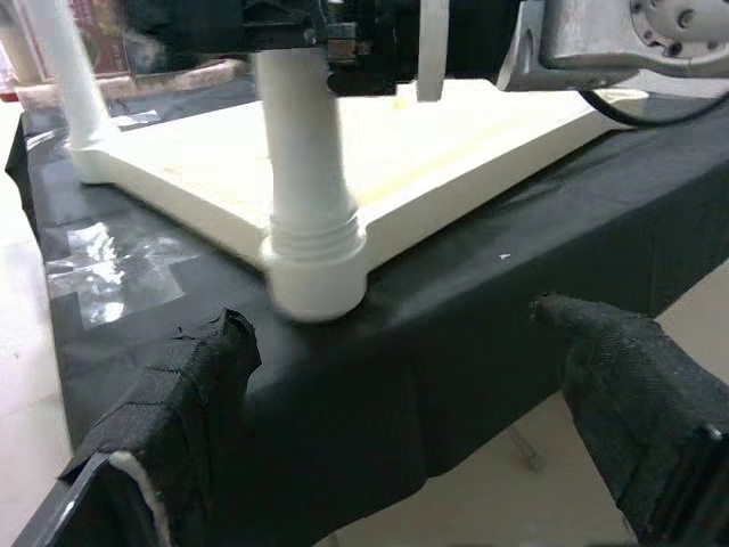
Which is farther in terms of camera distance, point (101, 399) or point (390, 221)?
point (390, 221)

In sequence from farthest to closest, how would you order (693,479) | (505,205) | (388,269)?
(505,205) → (388,269) → (693,479)

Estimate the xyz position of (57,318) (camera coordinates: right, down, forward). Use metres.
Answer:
(-0.162, 0.024, 0.240)

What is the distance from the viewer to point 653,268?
32.8 centimetres

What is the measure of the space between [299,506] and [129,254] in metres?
0.195

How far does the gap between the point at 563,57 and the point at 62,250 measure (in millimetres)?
320

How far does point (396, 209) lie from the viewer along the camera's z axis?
25.7 cm

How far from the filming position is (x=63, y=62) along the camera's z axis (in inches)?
15.82

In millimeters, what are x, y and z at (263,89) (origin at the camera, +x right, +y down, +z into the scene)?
(-39, -69, 173)

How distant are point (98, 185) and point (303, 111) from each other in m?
0.330

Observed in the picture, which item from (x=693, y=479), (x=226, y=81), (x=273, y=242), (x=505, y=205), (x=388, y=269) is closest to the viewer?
(x=693, y=479)

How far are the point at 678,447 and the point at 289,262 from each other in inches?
6.35

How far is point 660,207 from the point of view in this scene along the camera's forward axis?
32.8 centimetres

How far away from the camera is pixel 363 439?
0.211m

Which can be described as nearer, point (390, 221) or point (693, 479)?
point (693, 479)

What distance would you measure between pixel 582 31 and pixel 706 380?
0.360ft

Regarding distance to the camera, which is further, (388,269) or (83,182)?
(83,182)

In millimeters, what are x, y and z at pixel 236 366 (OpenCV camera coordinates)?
(-27, 19, 93)

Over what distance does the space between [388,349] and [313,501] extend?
0.075 meters

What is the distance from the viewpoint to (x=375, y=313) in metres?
0.229

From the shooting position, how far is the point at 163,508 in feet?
0.210

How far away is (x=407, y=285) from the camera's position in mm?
250

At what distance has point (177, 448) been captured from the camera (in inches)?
2.69
